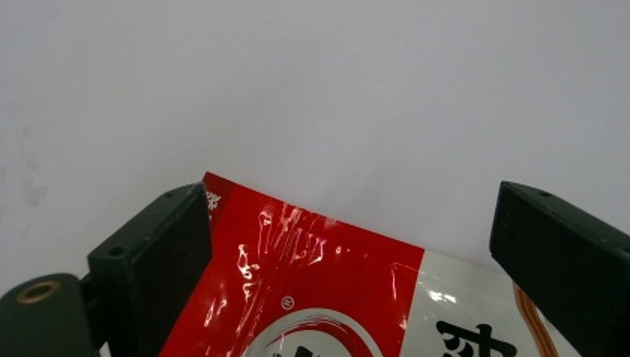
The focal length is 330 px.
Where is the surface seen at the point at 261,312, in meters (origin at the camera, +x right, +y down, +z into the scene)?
(-0.022, 0.055, 0.133)

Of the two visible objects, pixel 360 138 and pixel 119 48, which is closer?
pixel 360 138

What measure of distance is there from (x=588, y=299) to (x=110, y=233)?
0.604 feet

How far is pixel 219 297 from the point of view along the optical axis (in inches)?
5.27

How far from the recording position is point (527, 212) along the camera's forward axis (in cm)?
8.2

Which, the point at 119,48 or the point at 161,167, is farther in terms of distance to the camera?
the point at 119,48

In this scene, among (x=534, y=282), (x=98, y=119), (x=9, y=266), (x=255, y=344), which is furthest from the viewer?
(x=98, y=119)

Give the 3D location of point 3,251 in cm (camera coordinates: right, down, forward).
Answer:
(-15.6, 3.6, 16.2)

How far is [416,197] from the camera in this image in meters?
0.15

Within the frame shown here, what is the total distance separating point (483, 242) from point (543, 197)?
0.07m

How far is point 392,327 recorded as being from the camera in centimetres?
12.8

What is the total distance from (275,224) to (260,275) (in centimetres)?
2.2

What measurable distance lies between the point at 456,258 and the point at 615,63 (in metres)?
0.14

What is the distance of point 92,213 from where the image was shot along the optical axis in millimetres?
166

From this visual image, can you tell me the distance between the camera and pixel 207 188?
0.474ft

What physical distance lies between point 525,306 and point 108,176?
0.669ft

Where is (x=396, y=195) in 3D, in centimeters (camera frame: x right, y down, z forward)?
(3.9, 0.8, 15.5)

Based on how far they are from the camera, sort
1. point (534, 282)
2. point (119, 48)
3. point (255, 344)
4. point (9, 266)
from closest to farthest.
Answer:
point (534, 282) → point (255, 344) → point (9, 266) → point (119, 48)

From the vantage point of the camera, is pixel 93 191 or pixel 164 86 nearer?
pixel 93 191

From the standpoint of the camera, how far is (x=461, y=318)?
0.410ft

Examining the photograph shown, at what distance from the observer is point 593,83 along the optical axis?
0.555 feet

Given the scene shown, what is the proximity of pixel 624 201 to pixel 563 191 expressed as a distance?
25 millimetres

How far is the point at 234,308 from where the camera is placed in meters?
0.13
